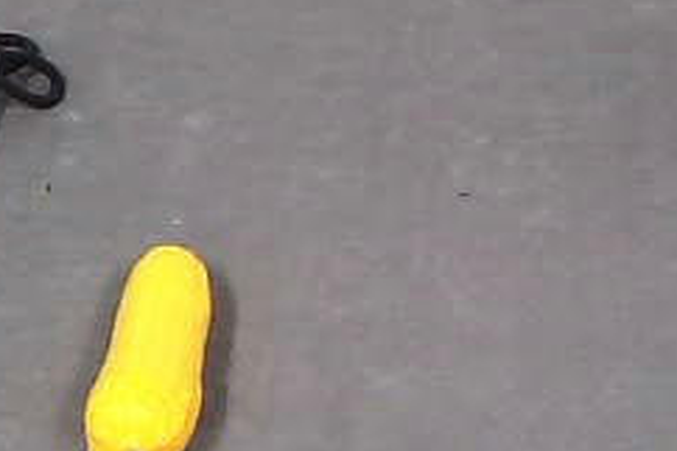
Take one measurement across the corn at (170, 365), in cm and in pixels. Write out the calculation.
Real size ≈ 4.5 cm
Endpoints: (108, 345), (209, 378)
Size in pixels = √((209 - 108)² + (378 - 345)²) = 106 px
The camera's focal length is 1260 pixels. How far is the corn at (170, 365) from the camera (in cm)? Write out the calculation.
Distance = focal length × real size / size in pixels = 1260 × 4.5 / 106 = 53.5 cm
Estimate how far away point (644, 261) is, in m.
0.645
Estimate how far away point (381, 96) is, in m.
0.741
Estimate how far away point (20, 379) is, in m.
0.572
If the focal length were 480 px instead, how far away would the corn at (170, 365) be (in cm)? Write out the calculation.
Distance = focal length × real size / size in pixels = 480 × 4.5 / 106 = 20.4 cm
